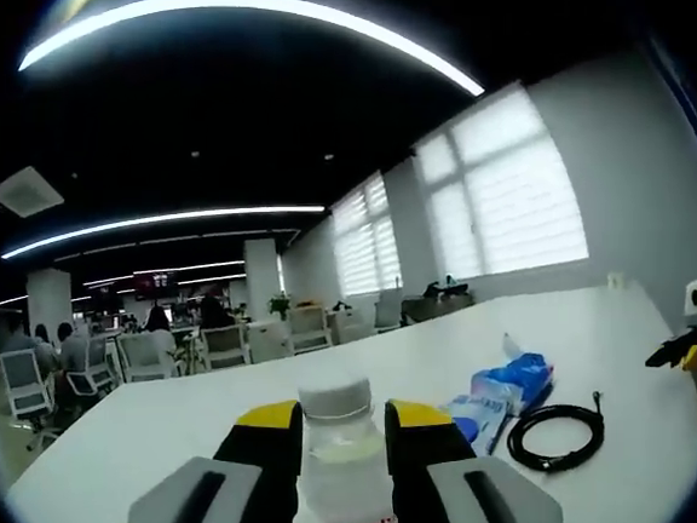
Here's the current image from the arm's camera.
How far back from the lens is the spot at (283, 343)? Approximately 277.2 centimetres
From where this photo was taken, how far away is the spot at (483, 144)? Approximately 213.7 centimetres
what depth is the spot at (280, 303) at Approximately 349.1 centimetres
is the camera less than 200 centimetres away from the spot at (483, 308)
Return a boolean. True
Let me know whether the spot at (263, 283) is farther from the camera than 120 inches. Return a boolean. True
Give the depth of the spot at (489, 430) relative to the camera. Approximately 23.8 centimetres
